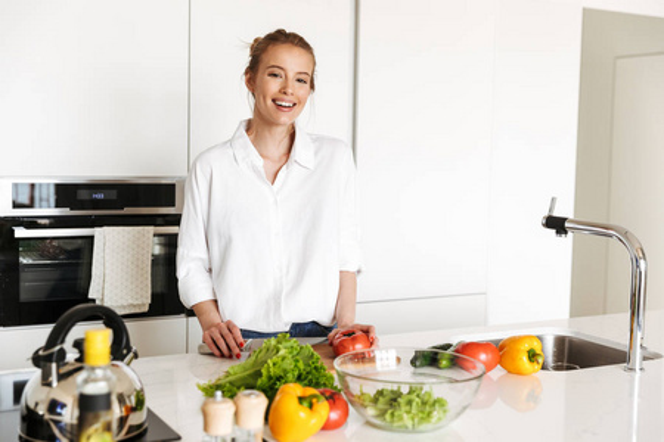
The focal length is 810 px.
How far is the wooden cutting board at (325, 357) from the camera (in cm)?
193.7
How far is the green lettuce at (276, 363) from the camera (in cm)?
154.6
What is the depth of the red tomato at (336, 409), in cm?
146.2
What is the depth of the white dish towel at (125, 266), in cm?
297.5
